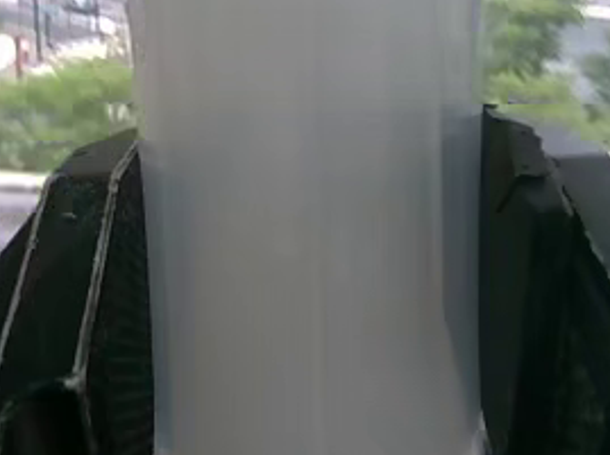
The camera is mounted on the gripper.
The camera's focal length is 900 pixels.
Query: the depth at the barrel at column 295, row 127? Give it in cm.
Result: Estimated at 8.0 centimeters.
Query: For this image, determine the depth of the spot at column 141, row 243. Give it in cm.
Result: It's about 8.8 centimeters away.
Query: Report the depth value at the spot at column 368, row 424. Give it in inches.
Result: 3.5 inches from the camera.
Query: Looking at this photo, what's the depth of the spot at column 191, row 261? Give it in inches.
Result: Depth: 3.4 inches.
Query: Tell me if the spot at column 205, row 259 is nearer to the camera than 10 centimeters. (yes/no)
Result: yes
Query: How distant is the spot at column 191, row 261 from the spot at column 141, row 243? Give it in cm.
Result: About 0.6 centimeters.
